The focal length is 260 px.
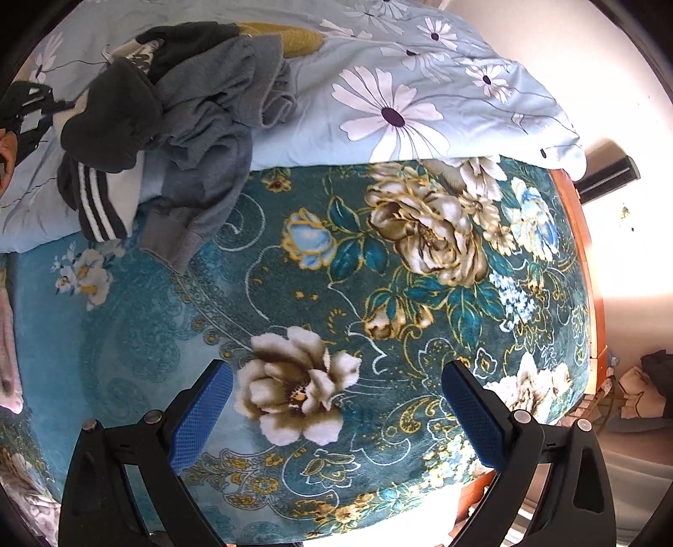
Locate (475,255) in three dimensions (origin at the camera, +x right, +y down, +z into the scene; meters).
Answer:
(0.233, -0.053, 0.386)

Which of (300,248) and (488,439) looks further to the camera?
(300,248)

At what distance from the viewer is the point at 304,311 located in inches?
12.89

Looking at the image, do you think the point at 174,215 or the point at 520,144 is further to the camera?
the point at 520,144

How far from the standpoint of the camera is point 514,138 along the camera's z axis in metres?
0.375

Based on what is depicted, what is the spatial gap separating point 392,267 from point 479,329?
0.179 metres

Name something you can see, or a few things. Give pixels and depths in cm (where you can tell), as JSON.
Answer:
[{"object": "light blue duvet", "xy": [399, 105], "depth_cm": 34.4}, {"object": "pink cloth", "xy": [8, 366]}, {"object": "teal flowered blanket", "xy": [336, 273], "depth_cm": 34.2}, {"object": "white-striped cuff", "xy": [99, 198]}, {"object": "grey sweatshirt", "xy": [210, 126], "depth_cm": 25.3}, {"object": "dark jacket", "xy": [109, 122]}]

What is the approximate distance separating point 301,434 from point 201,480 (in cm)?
17.9

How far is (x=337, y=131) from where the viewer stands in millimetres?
324

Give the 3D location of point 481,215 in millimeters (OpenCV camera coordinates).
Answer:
(266, -131, 404)

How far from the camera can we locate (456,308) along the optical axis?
1.195 ft

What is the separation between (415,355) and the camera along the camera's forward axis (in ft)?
1.123

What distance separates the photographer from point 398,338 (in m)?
0.342

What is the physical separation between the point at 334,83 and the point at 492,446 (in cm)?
46.2

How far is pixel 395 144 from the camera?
0.350 meters

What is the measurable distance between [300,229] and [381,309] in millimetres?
153

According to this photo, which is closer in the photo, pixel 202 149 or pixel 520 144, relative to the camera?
pixel 202 149

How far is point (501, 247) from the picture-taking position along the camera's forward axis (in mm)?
402
